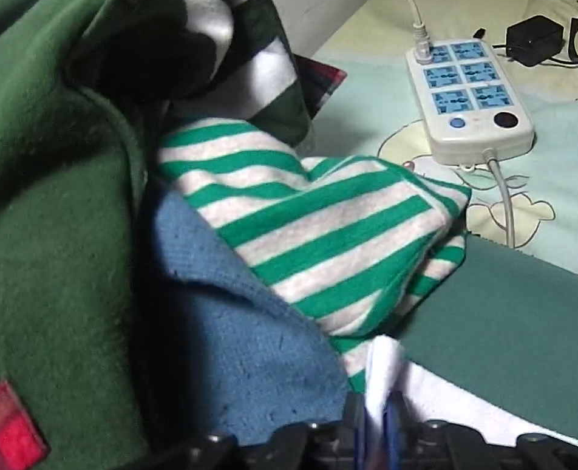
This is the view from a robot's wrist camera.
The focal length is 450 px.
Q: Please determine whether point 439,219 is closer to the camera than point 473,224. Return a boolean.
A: true
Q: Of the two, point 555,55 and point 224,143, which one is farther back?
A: My answer is point 555,55.
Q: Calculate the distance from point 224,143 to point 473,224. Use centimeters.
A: It comes to 24.2 centimetres.
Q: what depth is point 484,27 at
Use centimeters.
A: Roughly 50.5 centimetres from the viewpoint.
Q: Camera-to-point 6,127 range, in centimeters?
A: The depth is 12.2 centimetres.
